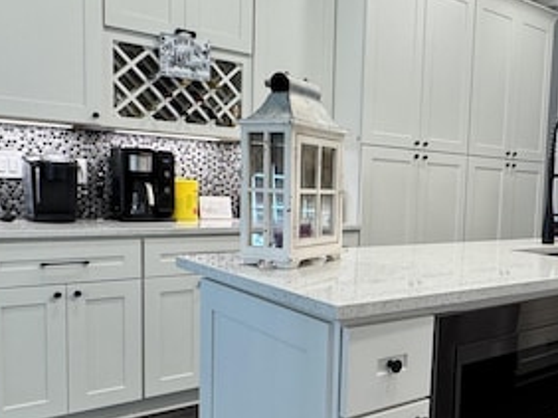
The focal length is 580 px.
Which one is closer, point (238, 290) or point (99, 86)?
point (238, 290)

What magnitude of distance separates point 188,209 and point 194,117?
1.62ft

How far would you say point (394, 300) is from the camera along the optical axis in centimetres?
112

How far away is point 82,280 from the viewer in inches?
109

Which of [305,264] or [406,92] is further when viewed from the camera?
[406,92]

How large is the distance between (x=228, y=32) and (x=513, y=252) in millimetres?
2079

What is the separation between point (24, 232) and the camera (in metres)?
2.63

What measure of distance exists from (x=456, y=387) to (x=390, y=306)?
317 millimetres

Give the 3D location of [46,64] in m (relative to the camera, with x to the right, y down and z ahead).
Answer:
(-0.99, -0.64, 2.98)

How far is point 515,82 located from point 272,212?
3.29 metres

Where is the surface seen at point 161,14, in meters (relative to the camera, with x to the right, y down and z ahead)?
(-0.54, -0.96, 3.20)

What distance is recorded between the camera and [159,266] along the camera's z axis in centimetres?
294

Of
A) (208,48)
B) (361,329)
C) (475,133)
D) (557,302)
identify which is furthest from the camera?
(475,133)

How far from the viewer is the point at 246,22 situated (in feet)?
11.2

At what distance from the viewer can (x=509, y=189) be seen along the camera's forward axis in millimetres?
4178

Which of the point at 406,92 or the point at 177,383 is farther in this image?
the point at 406,92

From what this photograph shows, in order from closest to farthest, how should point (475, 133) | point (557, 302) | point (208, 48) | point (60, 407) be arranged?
point (557, 302), point (60, 407), point (208, 48), point (475, 133)

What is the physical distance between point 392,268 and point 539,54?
3.42 metres

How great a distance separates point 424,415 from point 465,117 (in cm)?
307

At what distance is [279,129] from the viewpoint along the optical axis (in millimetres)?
1476

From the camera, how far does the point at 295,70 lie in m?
3.56

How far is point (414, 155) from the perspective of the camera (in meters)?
3.70

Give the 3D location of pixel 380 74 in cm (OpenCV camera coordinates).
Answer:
(64, -81, 354)
